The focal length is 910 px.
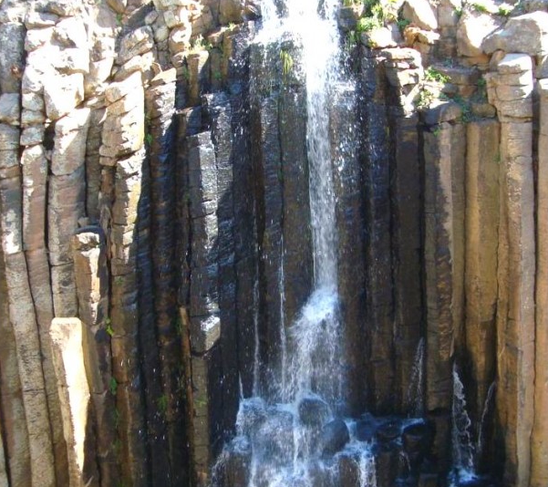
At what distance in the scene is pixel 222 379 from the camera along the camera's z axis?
15255mm

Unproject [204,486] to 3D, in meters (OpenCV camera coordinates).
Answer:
(-1.16, 4.05, 15.16)

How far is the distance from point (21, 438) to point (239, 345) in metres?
3.85

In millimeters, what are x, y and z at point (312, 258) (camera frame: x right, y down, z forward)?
(674, 265, 16016)

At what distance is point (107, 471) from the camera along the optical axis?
590 inches

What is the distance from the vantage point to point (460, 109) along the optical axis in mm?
15040

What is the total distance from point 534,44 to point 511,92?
883 millimetres

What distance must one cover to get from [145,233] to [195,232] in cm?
83

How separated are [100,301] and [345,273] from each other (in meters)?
4.18

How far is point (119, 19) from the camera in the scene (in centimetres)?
1579

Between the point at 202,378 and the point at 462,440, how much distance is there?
479cm

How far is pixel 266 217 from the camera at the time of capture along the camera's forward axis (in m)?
15.4

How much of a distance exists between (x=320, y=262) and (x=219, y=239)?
2099 millimetres

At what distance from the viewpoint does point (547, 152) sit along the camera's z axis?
555 inches

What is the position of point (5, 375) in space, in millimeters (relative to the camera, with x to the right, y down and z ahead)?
(-4324, 2128, 14812)

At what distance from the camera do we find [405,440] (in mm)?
15407

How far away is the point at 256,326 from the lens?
52.1ft

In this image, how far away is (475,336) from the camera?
1547 cm
